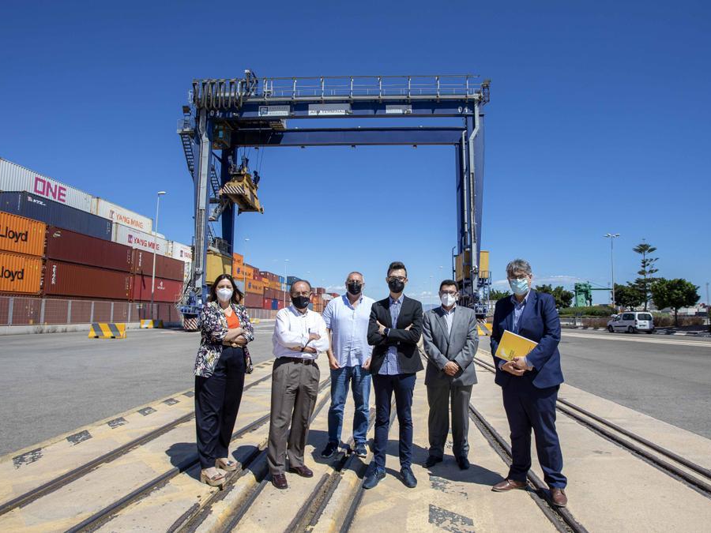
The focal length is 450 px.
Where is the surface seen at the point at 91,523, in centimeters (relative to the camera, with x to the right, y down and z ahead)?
(-163, 160, 293)

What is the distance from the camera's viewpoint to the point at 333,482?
12.1 ft

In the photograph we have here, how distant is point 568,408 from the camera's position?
6.32 metres

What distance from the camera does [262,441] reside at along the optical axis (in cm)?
481

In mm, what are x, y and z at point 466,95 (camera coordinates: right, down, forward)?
(6119, -9381, 24357)

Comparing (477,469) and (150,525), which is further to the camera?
(477,469)

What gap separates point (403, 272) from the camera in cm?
418

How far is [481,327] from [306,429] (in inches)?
863

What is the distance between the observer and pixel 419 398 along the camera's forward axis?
24.6ft

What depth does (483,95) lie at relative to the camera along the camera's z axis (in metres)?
24.4

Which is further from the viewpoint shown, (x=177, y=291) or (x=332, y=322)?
(x=177, y=291)

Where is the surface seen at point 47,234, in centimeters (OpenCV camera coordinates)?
(-1723, -177, 2660)

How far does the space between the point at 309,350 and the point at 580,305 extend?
8023 centimetres

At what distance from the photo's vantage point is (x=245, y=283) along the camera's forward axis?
5270 cm

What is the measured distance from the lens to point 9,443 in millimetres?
5060

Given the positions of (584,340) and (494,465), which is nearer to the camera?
(494,465)

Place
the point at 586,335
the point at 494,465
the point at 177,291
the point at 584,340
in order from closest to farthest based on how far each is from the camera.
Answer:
the point at 494,465
the point at 584,340
the point at 586,335
the point at 177,291

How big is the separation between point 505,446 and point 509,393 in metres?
1.35

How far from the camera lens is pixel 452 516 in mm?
3043

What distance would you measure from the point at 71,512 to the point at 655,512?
3.92 meters

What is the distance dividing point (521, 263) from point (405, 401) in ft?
5.08

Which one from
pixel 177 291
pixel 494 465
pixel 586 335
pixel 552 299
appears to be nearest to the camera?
pixel 552 299

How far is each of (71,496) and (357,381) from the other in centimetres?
232
